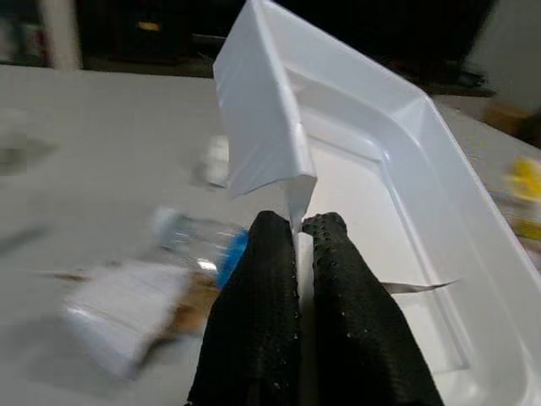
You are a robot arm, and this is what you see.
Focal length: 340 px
Find the distance between the white tray at pixel (372, 168) and the camera. I need it in cm.
19.9 cm.
Check which of the surface at (276, 65) and the surface at (103, 296) is farther from the camera.
The surface at (103, 296).
Check whether the surface at (441, 358) lies at a greater depth than the surface at (129, 312). Yes or no?
No.
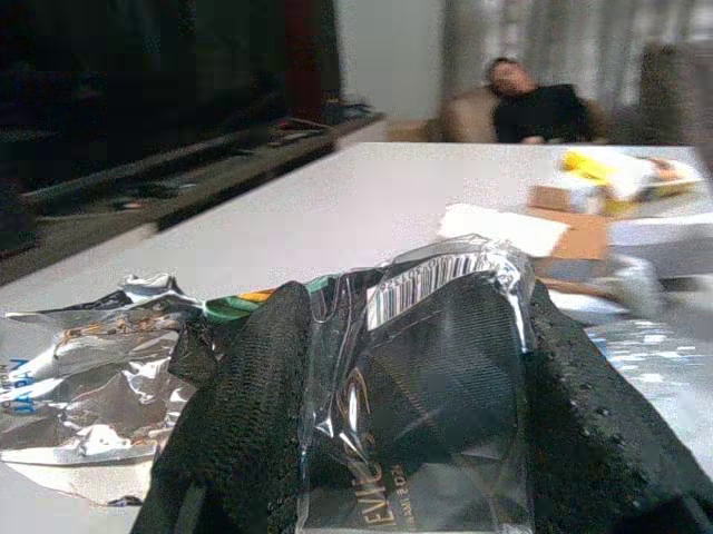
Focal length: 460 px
Find the distance between the surface at (575, 210) and the camera. I need it in cm.
53.6 cm.
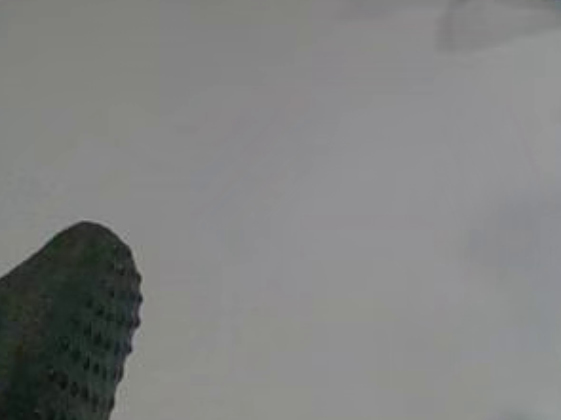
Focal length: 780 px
Find the distance between the surface at (75, 248) and the camera. I need it in cm.
9.1 cm.
